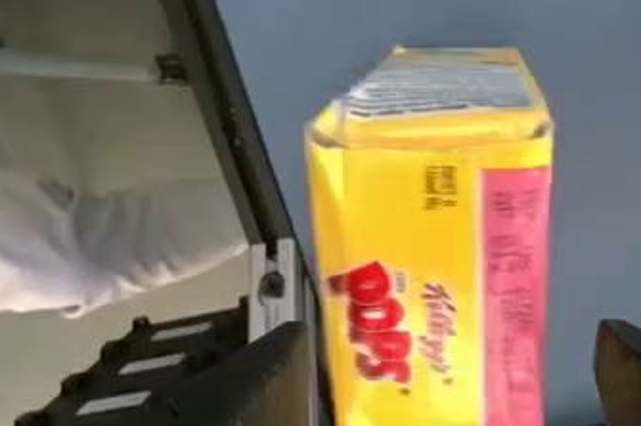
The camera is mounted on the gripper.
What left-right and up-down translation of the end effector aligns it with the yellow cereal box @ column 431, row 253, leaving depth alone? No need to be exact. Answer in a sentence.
Go 1cm to the left and 2cm up.
